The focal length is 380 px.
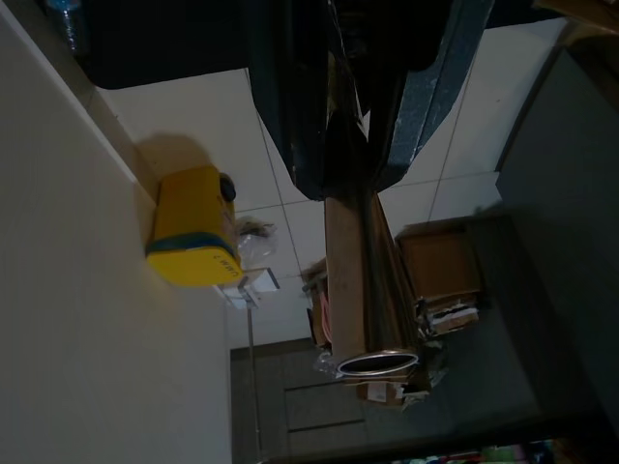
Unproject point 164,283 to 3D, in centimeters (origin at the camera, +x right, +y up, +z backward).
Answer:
(-36.8, -11.3, -98.8)

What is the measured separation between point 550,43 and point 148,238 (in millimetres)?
1010

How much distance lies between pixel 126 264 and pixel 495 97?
3.070 ft

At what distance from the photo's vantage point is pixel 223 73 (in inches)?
31.27

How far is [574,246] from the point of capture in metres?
0.855

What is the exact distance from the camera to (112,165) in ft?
2.729

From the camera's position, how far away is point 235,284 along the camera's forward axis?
1.468 m

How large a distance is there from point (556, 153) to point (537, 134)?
7.6 cm

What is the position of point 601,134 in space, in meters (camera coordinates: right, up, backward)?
(0.578, 0.208, -0.751)

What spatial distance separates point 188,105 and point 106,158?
0.676 feet

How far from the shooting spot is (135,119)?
0.858 m

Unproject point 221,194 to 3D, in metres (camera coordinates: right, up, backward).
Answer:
(-0.232, 0.121, -1.036)

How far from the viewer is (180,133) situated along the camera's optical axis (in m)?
0.905

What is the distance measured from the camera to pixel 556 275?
36.64 inches

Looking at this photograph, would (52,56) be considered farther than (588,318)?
No

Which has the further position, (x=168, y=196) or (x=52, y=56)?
(x=168, y=196)

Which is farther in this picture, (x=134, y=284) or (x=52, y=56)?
(x=134, y=284)

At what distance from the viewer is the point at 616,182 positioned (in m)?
0.742

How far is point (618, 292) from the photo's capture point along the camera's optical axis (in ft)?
2.530

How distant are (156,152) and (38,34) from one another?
33.7 centimetres

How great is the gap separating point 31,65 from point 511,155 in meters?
1.088
